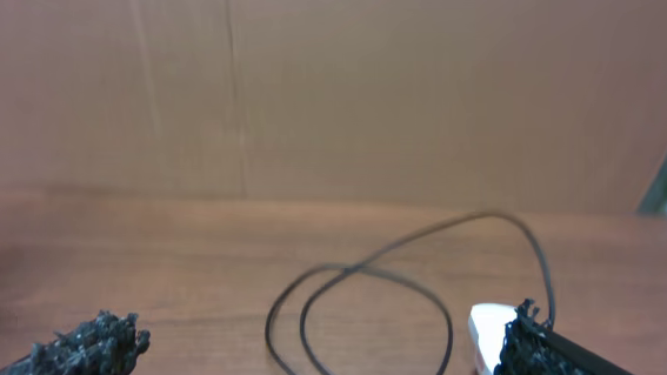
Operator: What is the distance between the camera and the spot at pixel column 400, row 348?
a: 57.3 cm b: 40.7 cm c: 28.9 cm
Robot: b
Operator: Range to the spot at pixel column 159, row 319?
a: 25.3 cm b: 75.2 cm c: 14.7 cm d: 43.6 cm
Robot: d
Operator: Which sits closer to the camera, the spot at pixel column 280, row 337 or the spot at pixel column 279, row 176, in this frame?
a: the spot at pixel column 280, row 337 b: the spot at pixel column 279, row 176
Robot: a
